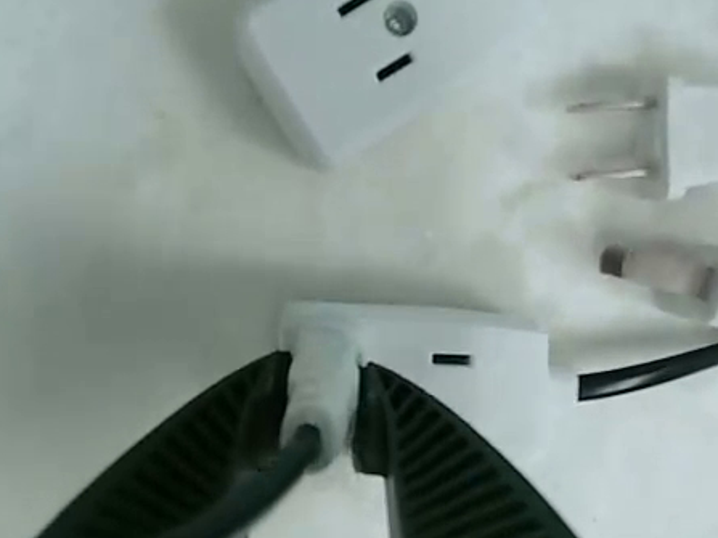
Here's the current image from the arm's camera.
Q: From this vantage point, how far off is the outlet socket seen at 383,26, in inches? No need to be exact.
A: roughly 5 inches
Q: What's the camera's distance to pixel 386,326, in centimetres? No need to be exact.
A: roughly 14 centimetres
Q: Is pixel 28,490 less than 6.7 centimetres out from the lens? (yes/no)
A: no
